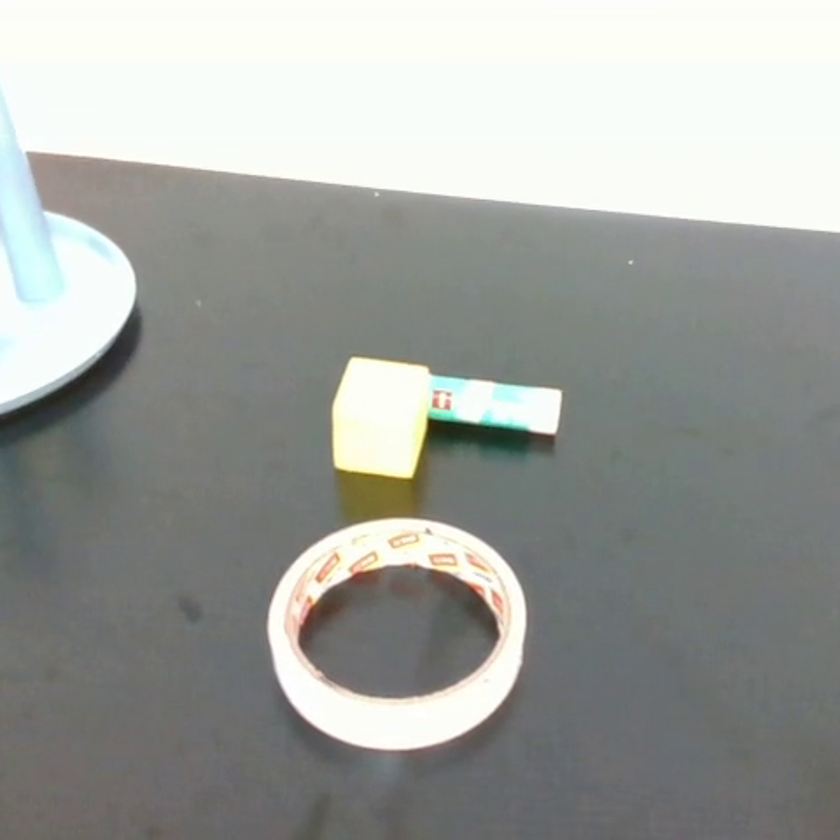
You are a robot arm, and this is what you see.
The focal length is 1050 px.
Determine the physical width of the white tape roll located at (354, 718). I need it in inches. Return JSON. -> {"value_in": 3.7}
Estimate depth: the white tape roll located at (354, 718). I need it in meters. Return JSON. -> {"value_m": 0.369}
